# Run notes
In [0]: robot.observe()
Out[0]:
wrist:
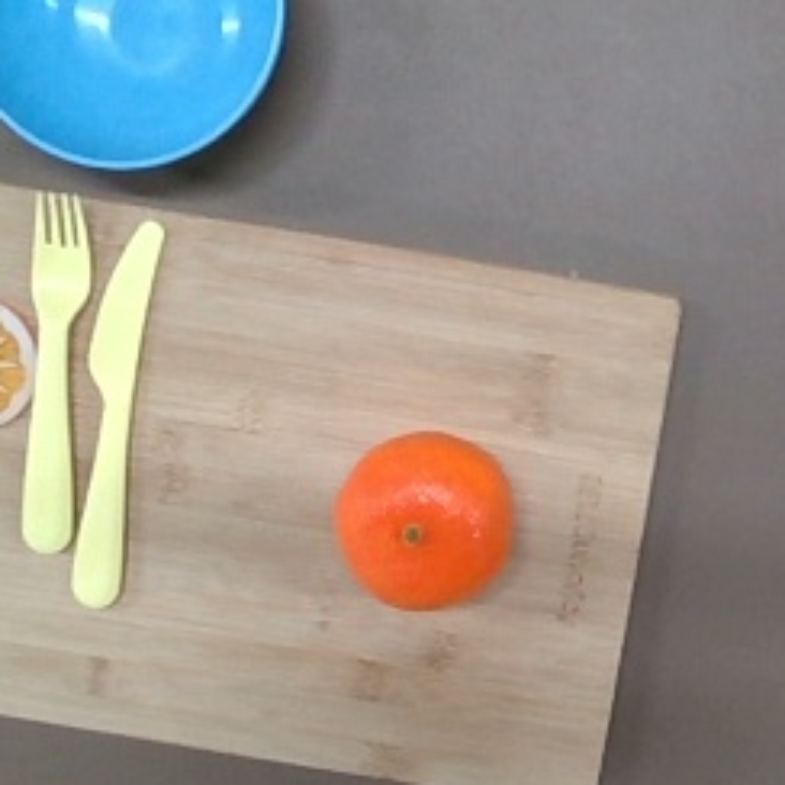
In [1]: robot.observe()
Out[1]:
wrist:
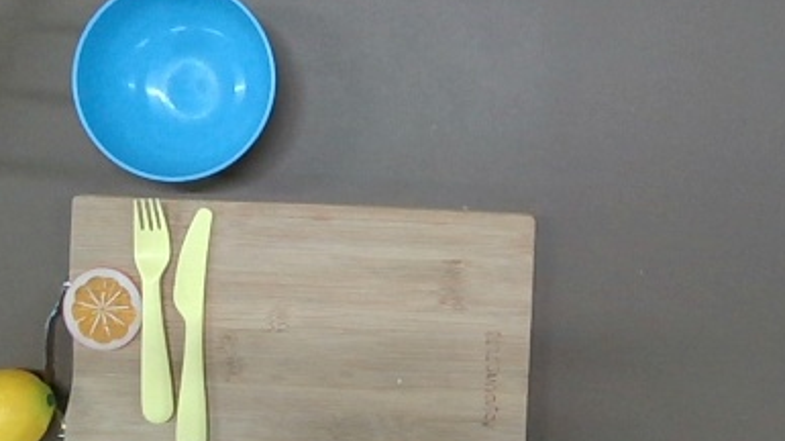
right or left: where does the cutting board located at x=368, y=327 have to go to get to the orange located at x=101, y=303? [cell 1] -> left
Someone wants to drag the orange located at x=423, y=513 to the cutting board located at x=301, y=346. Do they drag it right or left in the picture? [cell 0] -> left
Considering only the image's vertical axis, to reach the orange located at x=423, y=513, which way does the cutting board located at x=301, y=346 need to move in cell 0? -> down
